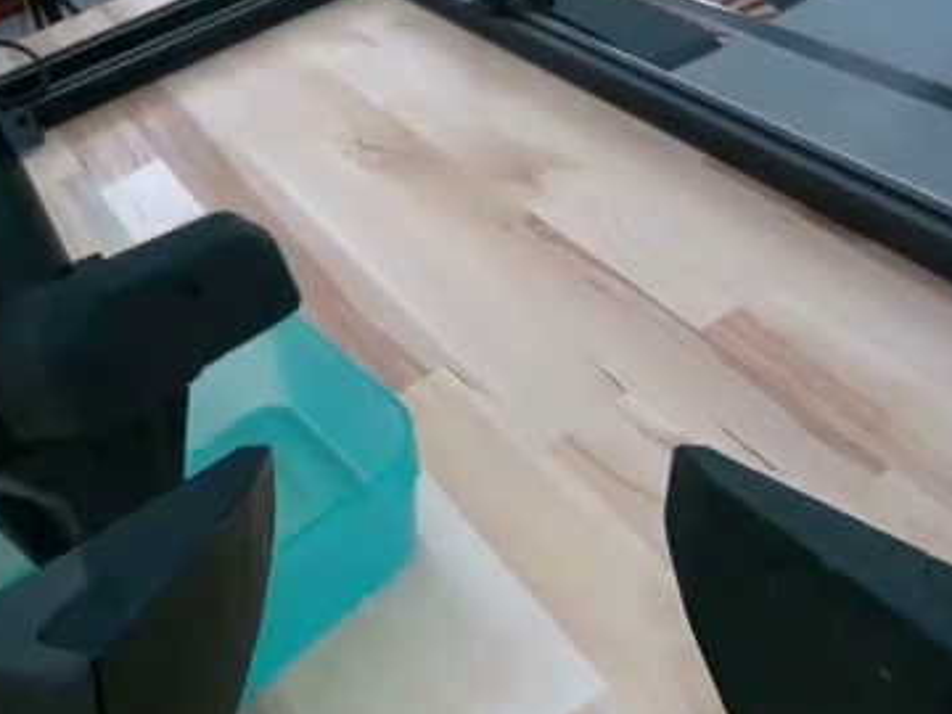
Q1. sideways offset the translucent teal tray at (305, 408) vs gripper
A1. left by 0.048 meters

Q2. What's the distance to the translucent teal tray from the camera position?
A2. 0.357 meters

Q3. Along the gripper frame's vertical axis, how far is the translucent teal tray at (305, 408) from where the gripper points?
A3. down by 0.098 meters

